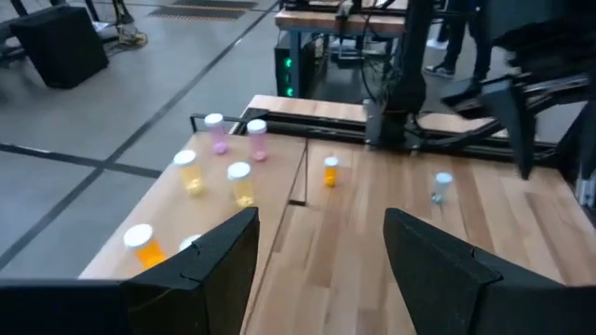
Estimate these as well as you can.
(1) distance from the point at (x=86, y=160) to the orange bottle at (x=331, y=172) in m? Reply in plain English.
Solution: 2.02 m or so.
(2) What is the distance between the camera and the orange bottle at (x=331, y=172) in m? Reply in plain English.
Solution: 0.59 m, roughly.
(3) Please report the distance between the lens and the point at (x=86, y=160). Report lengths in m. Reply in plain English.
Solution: That's 1.97 m.
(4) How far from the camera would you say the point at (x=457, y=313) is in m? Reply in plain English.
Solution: Approximately 0.07 m.
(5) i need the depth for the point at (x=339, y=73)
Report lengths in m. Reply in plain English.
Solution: It's roughly 2.57 m from the lens.
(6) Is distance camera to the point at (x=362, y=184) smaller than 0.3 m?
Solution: No
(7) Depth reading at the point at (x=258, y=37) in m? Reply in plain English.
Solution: The camera is 3.57 m from the point at (x=258, y=37).
